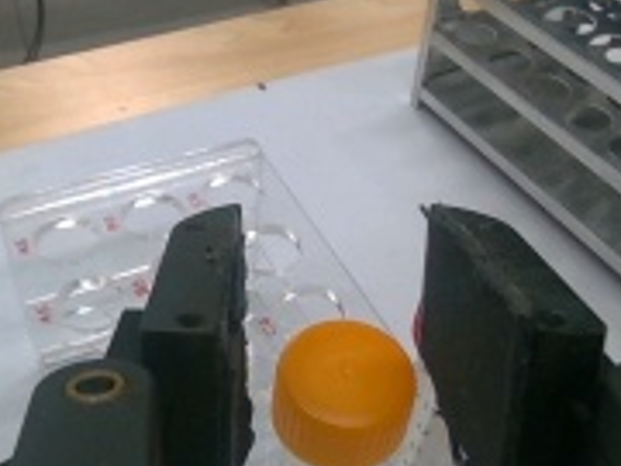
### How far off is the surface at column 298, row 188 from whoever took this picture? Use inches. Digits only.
12.8

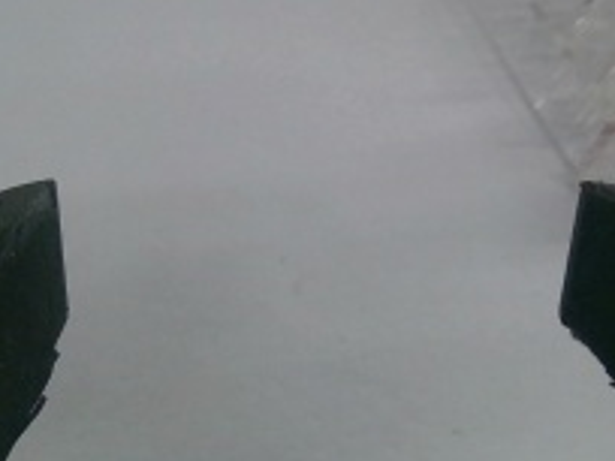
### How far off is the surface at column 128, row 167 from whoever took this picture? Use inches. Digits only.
7.9

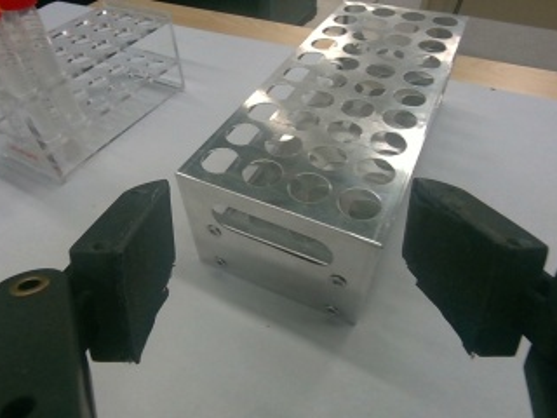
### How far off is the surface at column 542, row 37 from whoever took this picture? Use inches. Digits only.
77.0

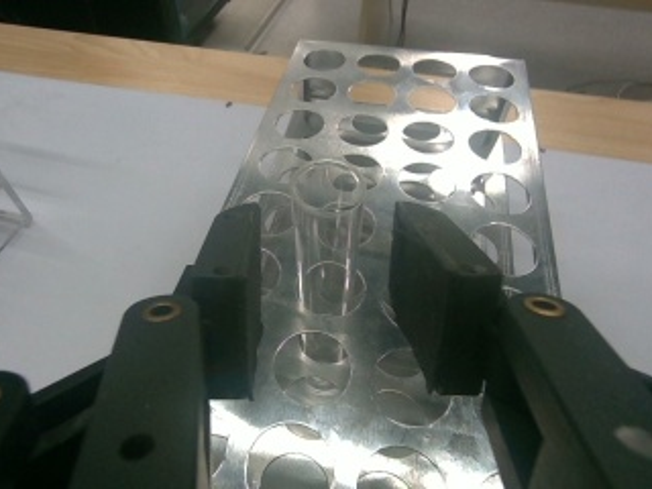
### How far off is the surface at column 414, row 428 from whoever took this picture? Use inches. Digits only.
3.5

